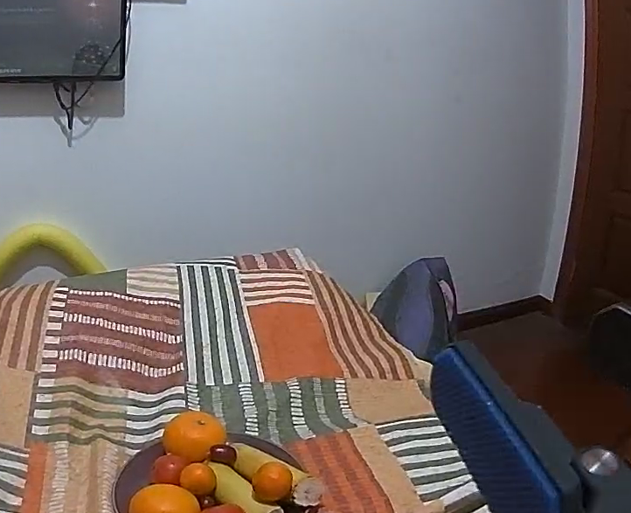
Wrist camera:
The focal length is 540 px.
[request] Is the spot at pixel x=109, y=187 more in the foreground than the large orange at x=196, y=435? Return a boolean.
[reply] False
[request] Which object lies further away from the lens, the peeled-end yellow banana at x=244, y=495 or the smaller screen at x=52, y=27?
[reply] The smaller screen
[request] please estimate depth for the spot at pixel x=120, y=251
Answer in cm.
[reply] Around 147.3 centimeters
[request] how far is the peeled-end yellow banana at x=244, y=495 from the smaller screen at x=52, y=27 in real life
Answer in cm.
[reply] Around 118.3 centimeters
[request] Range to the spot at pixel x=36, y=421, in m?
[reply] Around 0.539 meters
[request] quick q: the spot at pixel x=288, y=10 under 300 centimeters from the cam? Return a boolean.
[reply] True
